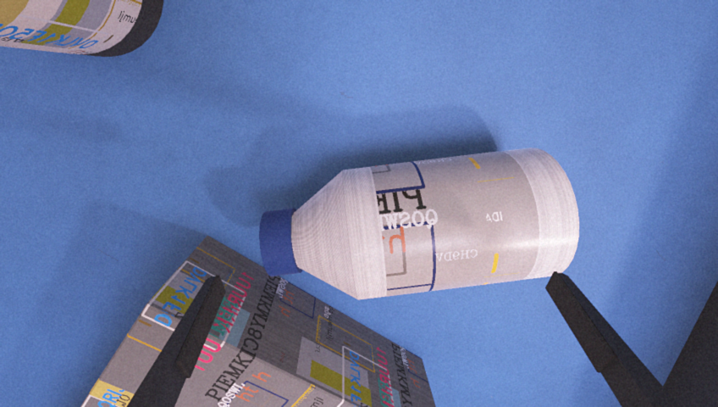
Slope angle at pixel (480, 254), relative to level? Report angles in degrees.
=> 1 degree
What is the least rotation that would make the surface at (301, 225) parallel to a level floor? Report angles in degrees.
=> 56 degrees
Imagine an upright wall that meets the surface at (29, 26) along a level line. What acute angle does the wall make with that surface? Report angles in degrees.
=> 0 degrees
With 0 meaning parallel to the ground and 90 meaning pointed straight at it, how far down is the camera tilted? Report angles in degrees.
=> 69 degrees
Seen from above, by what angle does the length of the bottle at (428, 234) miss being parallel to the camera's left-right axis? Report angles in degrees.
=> 6 degrees
